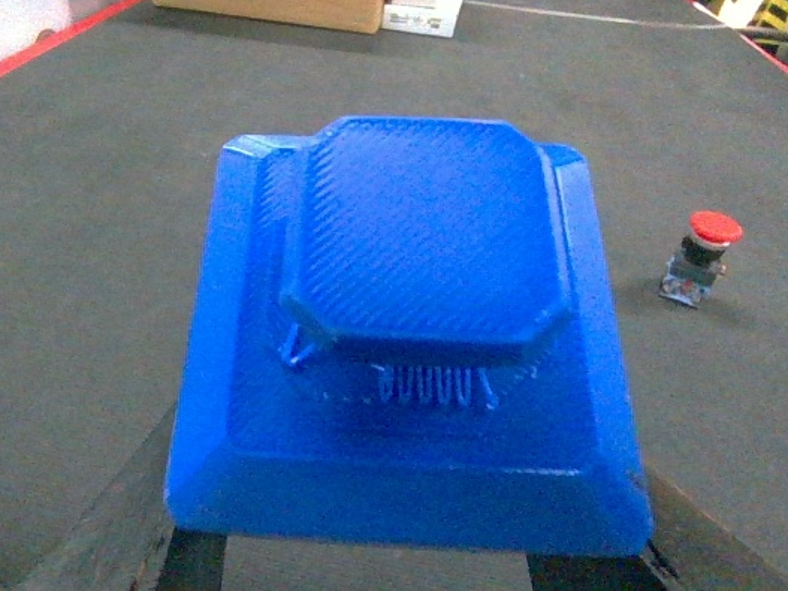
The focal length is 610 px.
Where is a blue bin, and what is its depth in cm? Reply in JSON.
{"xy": [404, 374], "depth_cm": 6.4}
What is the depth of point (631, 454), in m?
0.065
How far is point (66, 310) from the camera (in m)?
0.497
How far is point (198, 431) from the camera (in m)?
0.064
